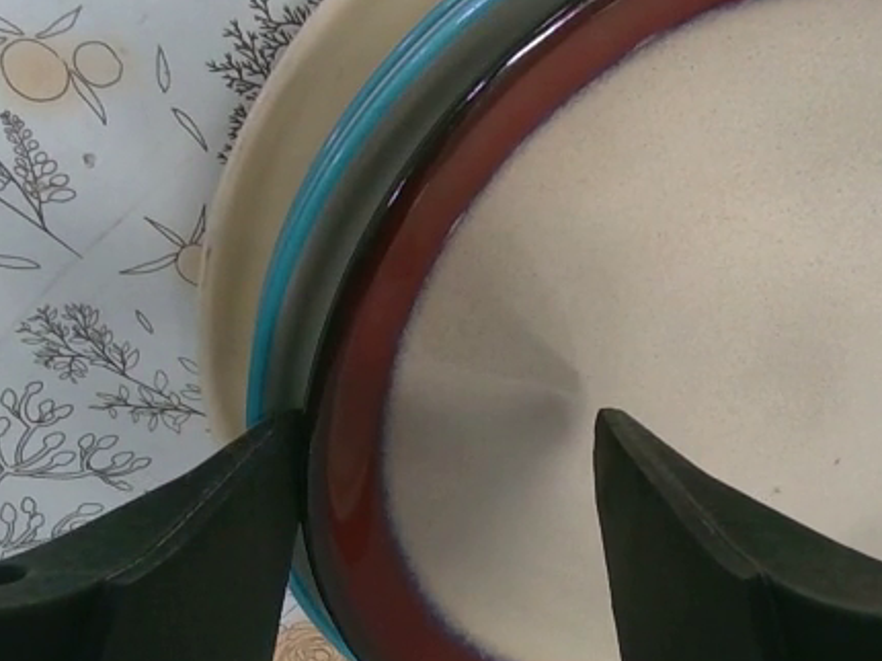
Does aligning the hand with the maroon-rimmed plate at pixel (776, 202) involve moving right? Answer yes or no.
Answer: Yes.
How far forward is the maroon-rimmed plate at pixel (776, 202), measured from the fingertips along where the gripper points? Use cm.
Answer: Approx. 4.1 centimeters.
